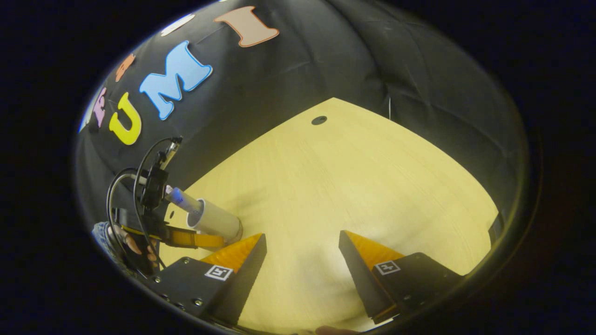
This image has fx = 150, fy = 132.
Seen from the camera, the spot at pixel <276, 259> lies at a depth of 9 inches.
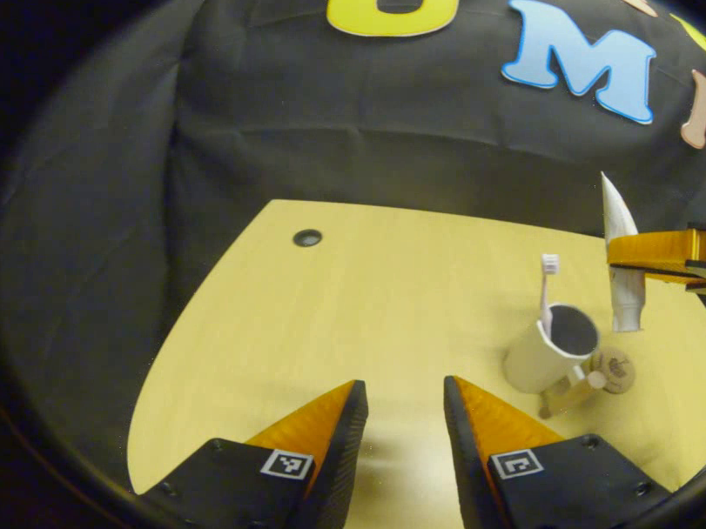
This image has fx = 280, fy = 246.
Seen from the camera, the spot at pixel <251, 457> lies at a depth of 3 inches.
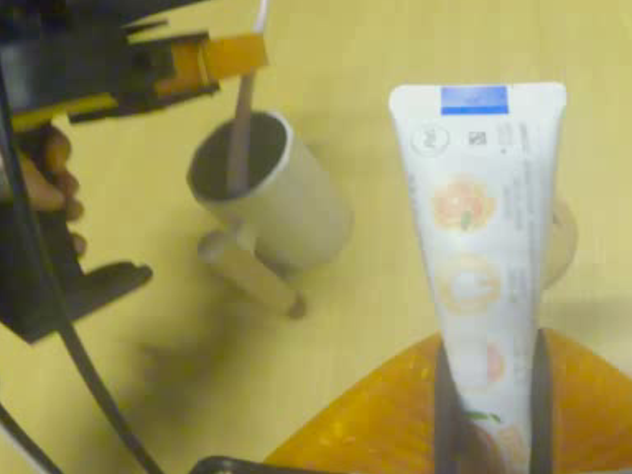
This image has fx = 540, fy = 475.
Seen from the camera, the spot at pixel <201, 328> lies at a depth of 16 inches.
